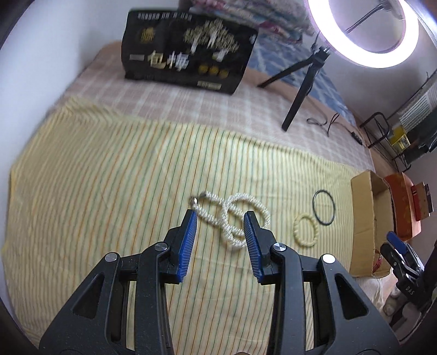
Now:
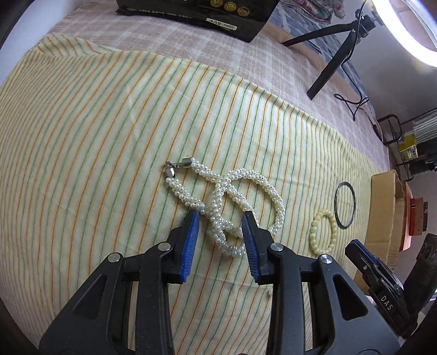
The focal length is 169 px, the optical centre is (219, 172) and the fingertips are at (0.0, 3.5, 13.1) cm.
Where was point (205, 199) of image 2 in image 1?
[216, 215]
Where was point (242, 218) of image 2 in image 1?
[244, 220]
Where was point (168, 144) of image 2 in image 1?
[190, 185]
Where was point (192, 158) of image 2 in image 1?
[206, 191]
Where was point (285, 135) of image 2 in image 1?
[264, 166]
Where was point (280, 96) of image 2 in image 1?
[258, 137]
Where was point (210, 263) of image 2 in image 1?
[225, 254]
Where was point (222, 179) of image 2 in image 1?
[226, 201]
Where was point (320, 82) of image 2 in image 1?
[290, 116]
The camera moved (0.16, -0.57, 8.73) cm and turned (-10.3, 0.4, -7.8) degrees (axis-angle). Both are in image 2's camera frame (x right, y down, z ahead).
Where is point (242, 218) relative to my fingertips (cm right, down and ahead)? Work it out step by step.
In image 1: (244, 220)
Lens distortion: too large to triangulate
Depth by eye: about 11.4 cm
Right of the camera: about 1.7 cm
Down from the camera: about 3.2 cm
Offset = (right, down, depth) - fingertips = (1.7, 3.2, 11.4) - (0.0, 3.5, 13.1) = (1.7, -0.3, -1.7) cm
Between the fingers? yes
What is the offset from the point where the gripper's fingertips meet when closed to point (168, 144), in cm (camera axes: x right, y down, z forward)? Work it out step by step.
In image 1: (190, 185)
Lens distortion: too large to triangulate
Depth by eye: about 12.7 cm
Right of the camera: about -4.0 cm
Down from the camera: about -2.2 cm
Offset = (right, down, depth) - fingertips = (-4.0, -2.2, 12.7) - (0.0, 3.5, 13.1) = (-4.0, -5.7, -0.4) cm
Between the fingers? no
